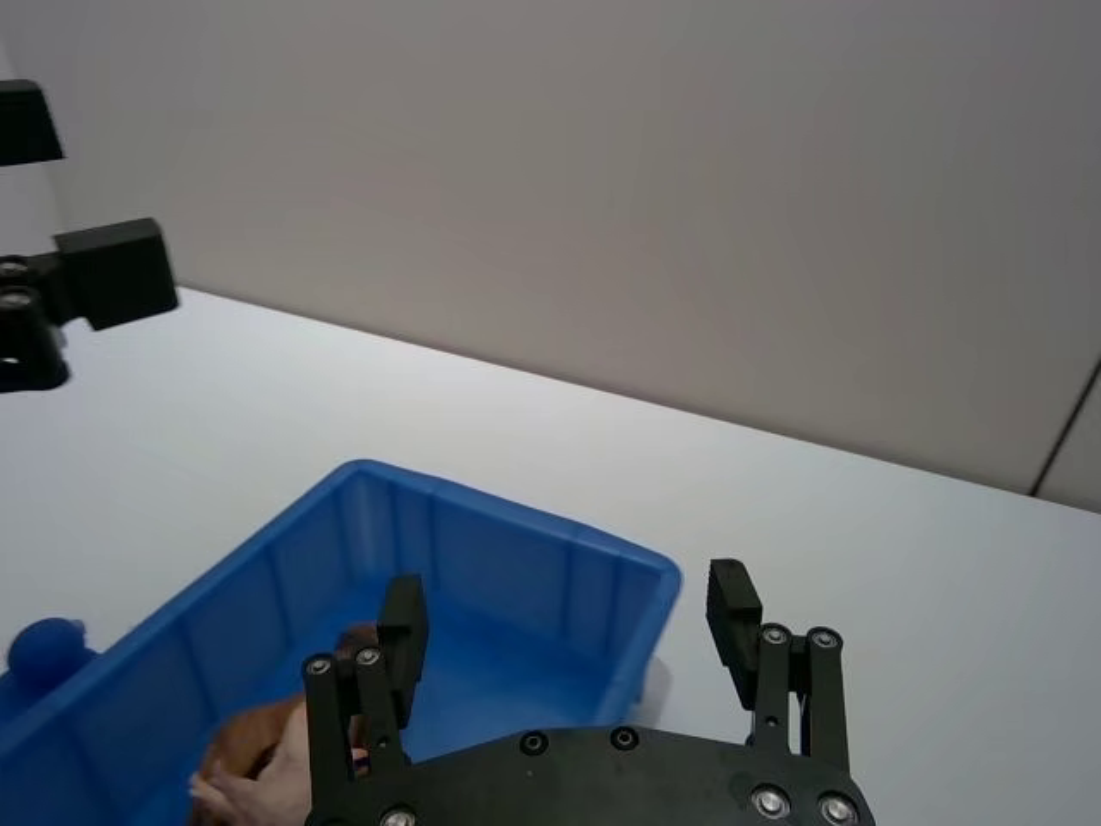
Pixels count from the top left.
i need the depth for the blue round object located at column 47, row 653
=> Depth: 11.1 inches.
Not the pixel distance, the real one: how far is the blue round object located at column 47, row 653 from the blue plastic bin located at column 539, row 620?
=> Just about 8.4 inches.
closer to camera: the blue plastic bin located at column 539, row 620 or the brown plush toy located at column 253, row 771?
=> The brown plush toy is nearer the lens.
